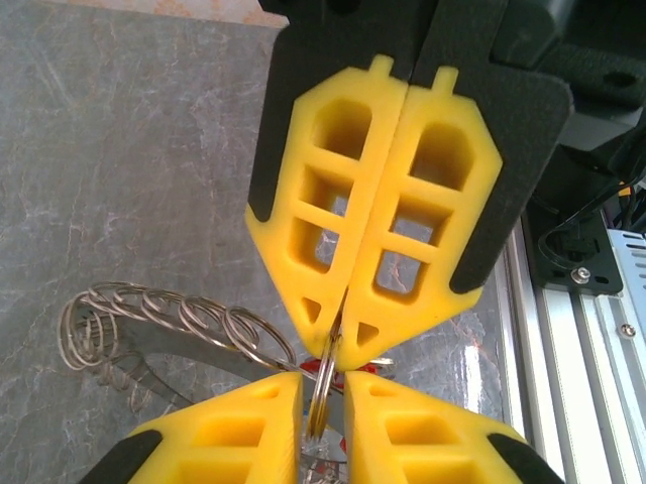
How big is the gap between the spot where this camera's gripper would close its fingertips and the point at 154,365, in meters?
0.227

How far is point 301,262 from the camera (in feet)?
0.295

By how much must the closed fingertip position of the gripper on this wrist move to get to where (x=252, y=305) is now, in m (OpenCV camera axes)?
(-0.052, 0.014, 0.215)

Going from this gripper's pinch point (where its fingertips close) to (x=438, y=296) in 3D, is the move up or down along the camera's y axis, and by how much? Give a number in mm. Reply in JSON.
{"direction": "up", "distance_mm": 24}

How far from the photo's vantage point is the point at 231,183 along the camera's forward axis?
37.8cm

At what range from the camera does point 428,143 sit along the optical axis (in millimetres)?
78

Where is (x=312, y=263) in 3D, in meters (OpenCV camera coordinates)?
(-0.001, 0.005, 0.093)

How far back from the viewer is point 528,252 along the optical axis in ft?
1.116

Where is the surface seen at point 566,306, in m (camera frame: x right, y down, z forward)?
(0.200, 0.051, 0.317)

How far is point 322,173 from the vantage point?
83mm

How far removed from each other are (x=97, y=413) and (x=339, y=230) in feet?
0.857

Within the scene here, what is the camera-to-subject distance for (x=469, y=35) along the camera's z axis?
0.214 feet

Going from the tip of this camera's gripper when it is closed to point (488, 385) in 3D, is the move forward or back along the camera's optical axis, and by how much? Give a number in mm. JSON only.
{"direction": "forward", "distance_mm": 185}

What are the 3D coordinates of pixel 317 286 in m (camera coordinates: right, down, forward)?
(0.000, 0.010, 0.087)

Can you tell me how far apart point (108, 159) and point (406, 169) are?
15.44 inches

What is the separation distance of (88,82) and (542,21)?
522mm

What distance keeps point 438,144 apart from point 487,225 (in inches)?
0.72

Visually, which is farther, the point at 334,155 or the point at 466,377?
the point at 466,377

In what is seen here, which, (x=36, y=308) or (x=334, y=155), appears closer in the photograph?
(x=334, y=155)

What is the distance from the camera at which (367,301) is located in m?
0.085

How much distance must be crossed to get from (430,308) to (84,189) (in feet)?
1.249

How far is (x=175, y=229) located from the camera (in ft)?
1.135

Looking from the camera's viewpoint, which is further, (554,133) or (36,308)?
(36,308)

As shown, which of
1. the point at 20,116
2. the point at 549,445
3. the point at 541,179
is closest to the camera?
the point at 549,445

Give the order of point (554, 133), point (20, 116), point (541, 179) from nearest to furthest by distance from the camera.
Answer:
point (554, 133) → point (541, 179) → point (20, 116)

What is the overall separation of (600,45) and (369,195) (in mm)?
54

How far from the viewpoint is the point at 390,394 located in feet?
0.258
